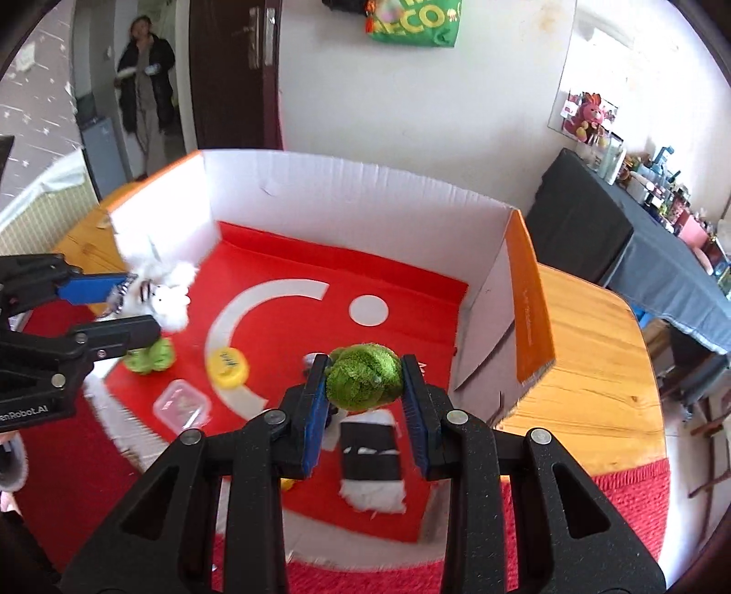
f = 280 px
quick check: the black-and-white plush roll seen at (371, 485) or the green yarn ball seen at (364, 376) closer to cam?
The green yarn ball
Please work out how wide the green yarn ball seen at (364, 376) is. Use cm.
~2.8 cm
